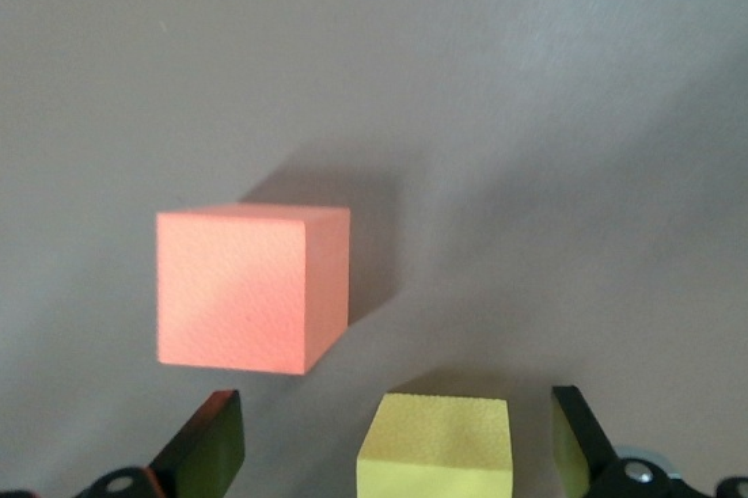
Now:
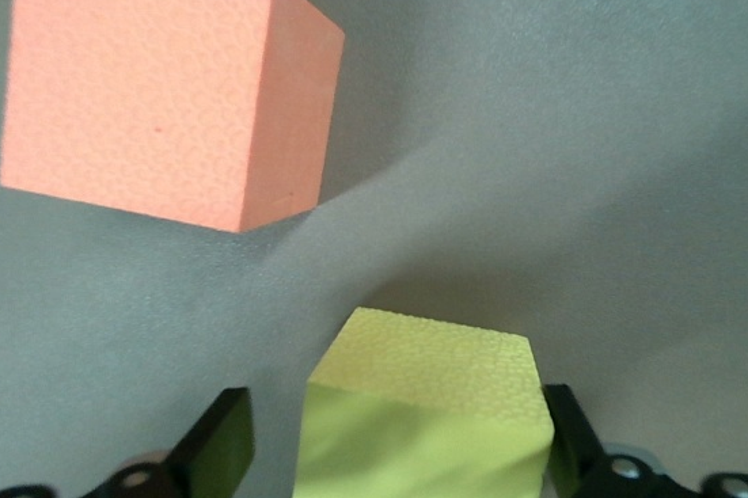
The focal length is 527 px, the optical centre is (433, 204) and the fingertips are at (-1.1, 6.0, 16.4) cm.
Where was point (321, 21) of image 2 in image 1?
[333, 216]
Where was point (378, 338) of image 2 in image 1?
[400, 418]
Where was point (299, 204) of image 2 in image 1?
[336, 332]
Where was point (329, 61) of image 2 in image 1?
[342, 236]
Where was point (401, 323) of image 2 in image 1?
[415, 403]
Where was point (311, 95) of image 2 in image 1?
[334, 265]
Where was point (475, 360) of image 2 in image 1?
[466, 425]
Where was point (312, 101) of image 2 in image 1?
[335, 267]
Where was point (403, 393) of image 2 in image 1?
[417, 458]
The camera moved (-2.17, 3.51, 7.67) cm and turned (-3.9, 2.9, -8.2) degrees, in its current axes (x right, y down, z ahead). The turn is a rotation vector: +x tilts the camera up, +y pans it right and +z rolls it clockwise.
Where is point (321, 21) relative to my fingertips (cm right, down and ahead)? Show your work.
Match in image 1: (333, 216)
Lens distortion: small
With the camera's turn undone = (333, 216) rotated by (3.9, -2.9, 8.2) degrees = (307, 164)
Parallax in y = 164 - 21 = 143 px
Pixels from centre = 164 - 204 = -40 px
Depth = (focal length · move down - pixels from centre · move ahead) / parallax = (527 · 3.51 - (-40) · 7.67) / 143 = (1849.77 - (-306.8)) / 143 = 2156.57 / 143 = 15.1 cm
Right of the camera = (x - centre x) · depth / focal length = (321 - 433) · 15.1 / 527 = -3.2 cm
Down from the camera = (y - centre y) · depth / focal length = (21 - 204) · 15.1 / 527 = -5.2 cm
Offset = (right, down, depth) - fingertips = (-3.2, -5.2, 15.1) - (-1.1, 6.0, 16.4) = (-2.1, -11.2, -1.3) cm
Between the fingers? no
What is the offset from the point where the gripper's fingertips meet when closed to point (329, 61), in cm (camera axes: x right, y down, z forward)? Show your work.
Match in image 1: (342, 236)
Lens distortion: small
With the camera's turn undone = (342, 236) rotated by (3.9, -2.9, 8.2) degrees = (313, 185)
Parallax in y = 185 - 61 = 124 px
Pixels from centre = 185 - 204 = -19 px
Depth = (focal length · move down - pixels from centre · move ahead) / parallax = (527 · 3.51 - (-19) · 7.67) / 124 = (1849.77 - (-145.73)) / 124 = 1995.5 / 124 = 16.1 cm
Right of the camera = (x - centre x) · depth / focal length = (329 - 433) · 16.1 / 527 = -3.2 cm
Down from the camera = (y - centre y) · depth / focal length = (61 - 204) · 16.1 / 527 = -4.4 cm
Offset = (right, down, depth) - fingertips = (-3.2, -4.4, 16.1) - (-1.1, 6.0, 16.4) = (-2.1, -10.4, -0.3) cm
Between the fingers? no
